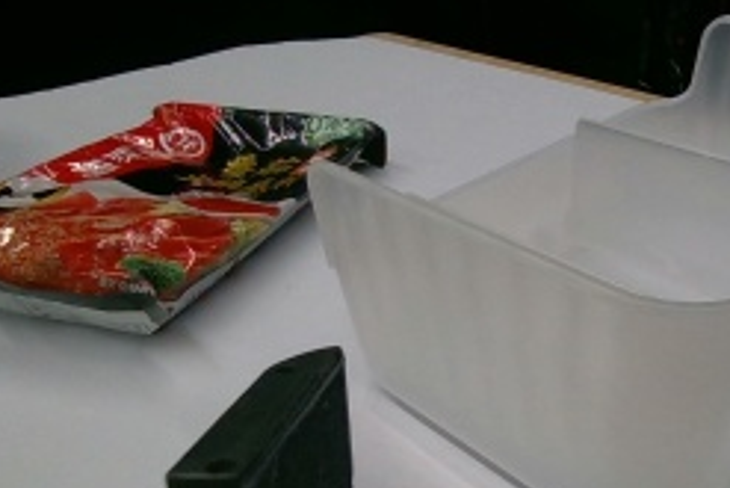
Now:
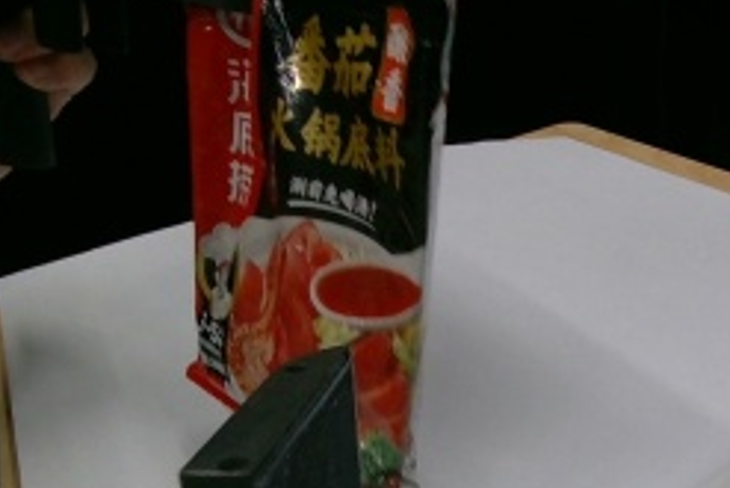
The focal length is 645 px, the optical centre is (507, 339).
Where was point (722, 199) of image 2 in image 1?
[521, 76]
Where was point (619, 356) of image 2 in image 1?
[408, 186]
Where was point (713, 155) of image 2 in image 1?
hidden
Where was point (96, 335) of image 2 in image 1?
out of view
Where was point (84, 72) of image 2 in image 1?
out of view
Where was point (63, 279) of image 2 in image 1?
out of view
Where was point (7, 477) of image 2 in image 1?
out of view
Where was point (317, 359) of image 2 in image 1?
on the gripper
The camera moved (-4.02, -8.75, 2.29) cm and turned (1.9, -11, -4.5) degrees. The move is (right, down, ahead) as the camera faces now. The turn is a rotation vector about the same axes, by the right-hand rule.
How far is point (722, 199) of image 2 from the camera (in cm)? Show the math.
Match in image 1: (521, 76)
Lens distortion: small
Corrected for the turn = (521, 76) rotated by (-1.9, 11, 4.5) degrees = (666, 101)
Disparity in y = 101 - 199 = -98 px
Pixels from centre = 101 - 339 = -238 px
Depth = (focal length · move down - pixels from centre · move ahead) / disparity = (645 · (-8.75) - (-238) · 2.29) / (-98) = (-5643.75 - (-545.02)) / (-98) = -5098.73 / (-98) = 52.0 cm
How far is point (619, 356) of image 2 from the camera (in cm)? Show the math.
Match in image 1: (408, 186)
Lens distortion: small
Corrected for the turn = (408, 186) rotated by (-1.9, 11, 4.5) degrees = (544, 207)
Disparity in y = 207 - 356 = -149 px
Pixels from centre = 207 - 339 = -132 px
Depth = (focal length · move down - pixels from centre · move ahead) / disparity = (645 · (-8.75) - (-132) · 2.29) / (-149) = (-5643.75 - (-302.28)) / (-149) = -5341.47 / (-149) = 35.8 cm
